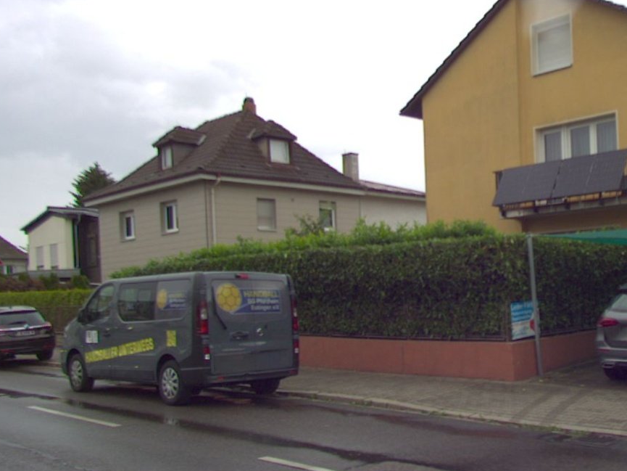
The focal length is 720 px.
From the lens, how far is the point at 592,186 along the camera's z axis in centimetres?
1570

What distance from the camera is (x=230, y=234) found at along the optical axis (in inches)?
1195

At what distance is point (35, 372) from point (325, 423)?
27.0 ft

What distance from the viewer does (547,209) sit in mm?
18753

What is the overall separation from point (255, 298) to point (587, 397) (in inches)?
203

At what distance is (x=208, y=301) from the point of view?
35.4ft

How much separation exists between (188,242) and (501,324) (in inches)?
823

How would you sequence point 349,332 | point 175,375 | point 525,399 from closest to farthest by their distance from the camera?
1. point 525,399
2. point 175,375
3. point 349,332

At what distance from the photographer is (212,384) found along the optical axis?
10.5 meters

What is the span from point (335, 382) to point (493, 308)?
3.30m

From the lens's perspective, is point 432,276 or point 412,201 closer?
point 432,276

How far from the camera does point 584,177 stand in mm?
16063

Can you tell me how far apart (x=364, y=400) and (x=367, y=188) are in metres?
28.3

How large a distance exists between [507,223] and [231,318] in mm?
10163

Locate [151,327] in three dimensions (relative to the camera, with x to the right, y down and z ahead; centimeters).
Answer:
(-242, 138, 1158)

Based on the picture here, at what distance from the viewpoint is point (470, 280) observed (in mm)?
11604

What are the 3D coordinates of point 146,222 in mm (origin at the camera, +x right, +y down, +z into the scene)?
(-7106, -470, 33499)

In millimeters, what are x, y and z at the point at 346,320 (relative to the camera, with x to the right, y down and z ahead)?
(651, 1631, 14415)

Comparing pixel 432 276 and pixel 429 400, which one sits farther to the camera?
pixel 432 276

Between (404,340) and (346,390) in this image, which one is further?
(404,340)

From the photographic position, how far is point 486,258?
1134cm

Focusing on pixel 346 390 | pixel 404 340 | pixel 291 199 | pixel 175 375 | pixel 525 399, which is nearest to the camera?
pixel 525 399

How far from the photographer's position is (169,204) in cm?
3186
